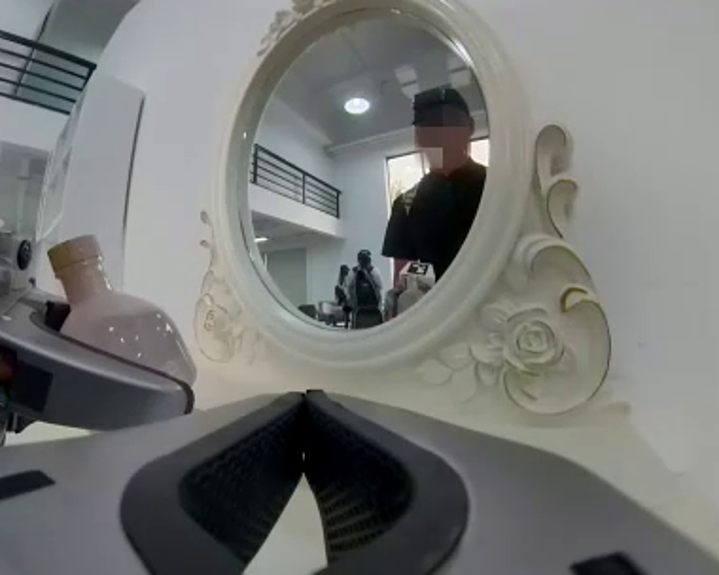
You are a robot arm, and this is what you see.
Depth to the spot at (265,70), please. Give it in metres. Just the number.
0.451

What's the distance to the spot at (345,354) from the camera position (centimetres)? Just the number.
37.3

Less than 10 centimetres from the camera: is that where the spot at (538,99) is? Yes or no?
No

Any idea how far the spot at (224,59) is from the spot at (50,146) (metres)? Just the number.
2.798

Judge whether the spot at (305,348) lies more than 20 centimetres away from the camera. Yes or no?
Yes

